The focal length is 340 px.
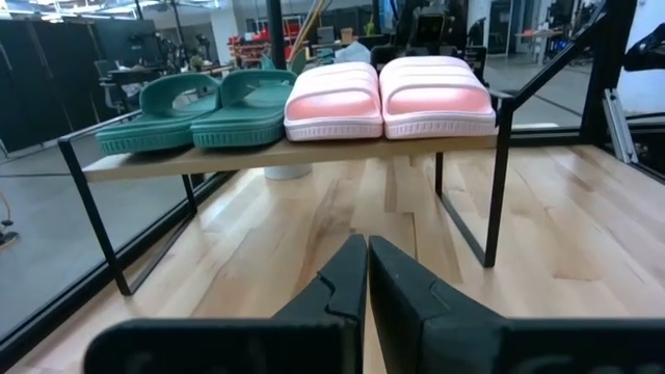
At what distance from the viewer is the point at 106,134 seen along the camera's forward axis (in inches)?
16.14

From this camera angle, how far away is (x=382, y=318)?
83 millimetres

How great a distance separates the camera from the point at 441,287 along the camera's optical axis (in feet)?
0.230

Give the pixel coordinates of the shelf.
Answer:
[291,156]

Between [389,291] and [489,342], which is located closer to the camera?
[489,342]

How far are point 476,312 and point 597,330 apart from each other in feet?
0.084

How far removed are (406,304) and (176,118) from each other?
45.8cm

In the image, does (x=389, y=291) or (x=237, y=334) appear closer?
(x=237, y=334)

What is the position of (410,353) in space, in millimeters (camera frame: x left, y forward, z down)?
(-14, 64, 31)

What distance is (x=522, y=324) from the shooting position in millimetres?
35

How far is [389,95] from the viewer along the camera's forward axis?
0.372 metres

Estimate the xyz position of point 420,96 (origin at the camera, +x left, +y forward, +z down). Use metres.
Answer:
(-0.091, 0.361, -0.101)

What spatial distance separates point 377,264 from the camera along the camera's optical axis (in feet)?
0.283

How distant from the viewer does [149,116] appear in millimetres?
456

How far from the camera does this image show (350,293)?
0.067 meters

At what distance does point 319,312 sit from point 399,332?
2.2 centimetres
